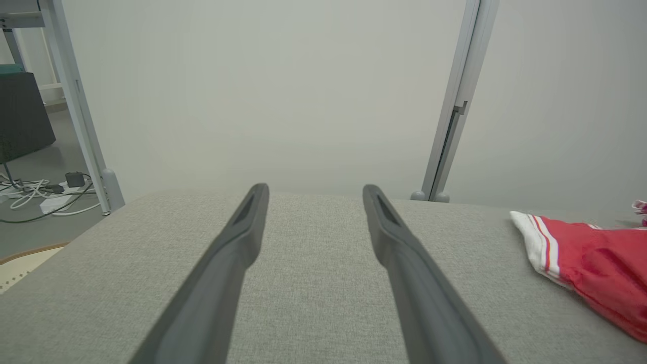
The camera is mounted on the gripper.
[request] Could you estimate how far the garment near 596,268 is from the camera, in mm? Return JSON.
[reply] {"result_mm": 226}
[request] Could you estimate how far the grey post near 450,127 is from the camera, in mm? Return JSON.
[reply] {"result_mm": 652}
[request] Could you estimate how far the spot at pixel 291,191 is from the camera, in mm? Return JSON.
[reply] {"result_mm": 742}
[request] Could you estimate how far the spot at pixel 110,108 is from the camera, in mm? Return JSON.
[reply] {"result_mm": 665}
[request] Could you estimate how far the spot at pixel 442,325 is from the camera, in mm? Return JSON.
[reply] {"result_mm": 55}
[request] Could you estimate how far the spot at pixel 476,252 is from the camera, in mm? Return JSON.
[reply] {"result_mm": 297}
